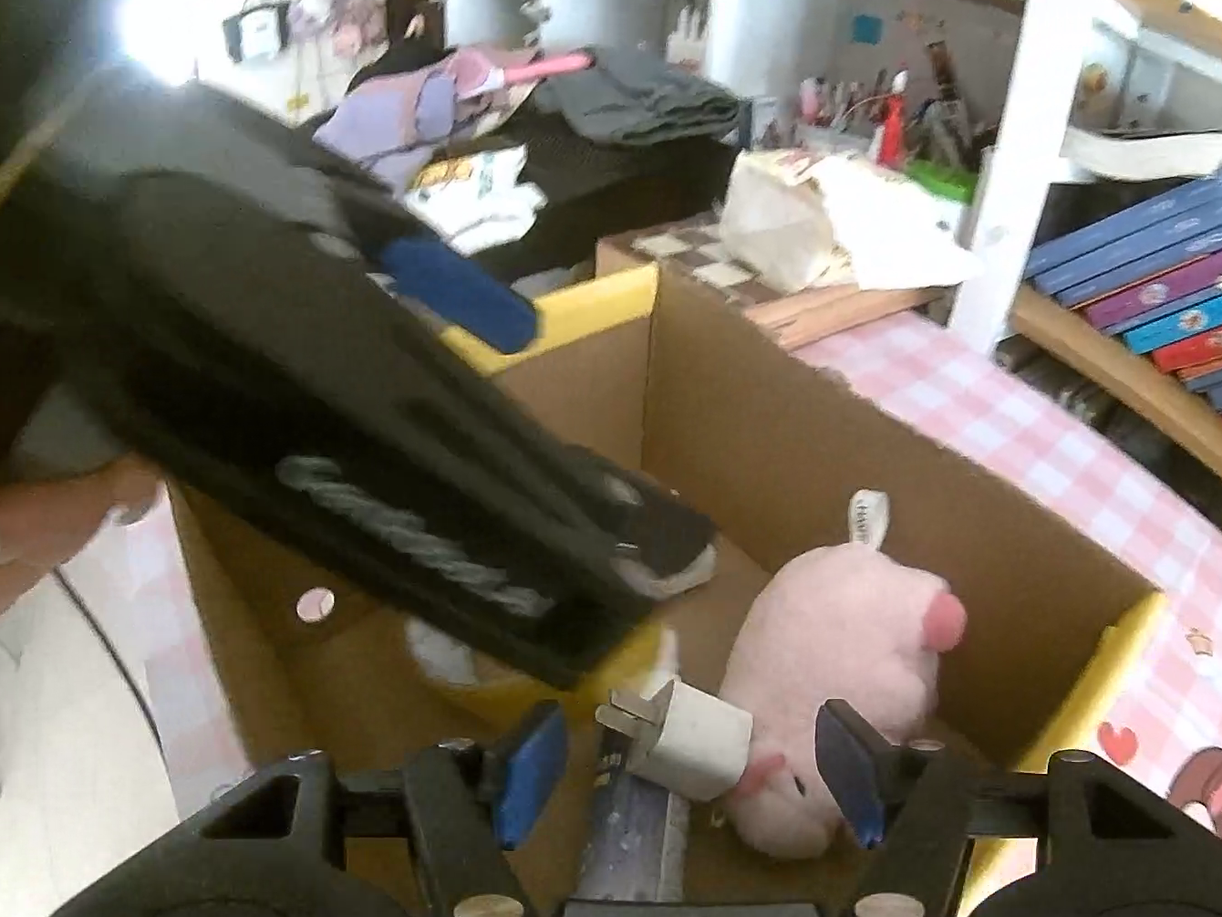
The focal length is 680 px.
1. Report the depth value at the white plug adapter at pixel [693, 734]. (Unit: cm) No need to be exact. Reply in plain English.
The white plug adapter at pixel [693, 734] sits 19 centimetres from the camera.
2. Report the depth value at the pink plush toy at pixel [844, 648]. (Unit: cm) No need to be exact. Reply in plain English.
The pink plush toy at pixel [844, 648] sits 21 centimetres from the camera.
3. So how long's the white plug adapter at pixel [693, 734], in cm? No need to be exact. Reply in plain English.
Taking its longest dimension, the white plug adapter at pixel [693, 734] measures about 5 centimetres.
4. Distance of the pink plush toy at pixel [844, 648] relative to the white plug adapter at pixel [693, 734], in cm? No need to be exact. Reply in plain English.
Straight-line distance, the white plug adapter at pixel [693, 734] to the pink plush toy at pixel [844, 648]: 6 centimetres.
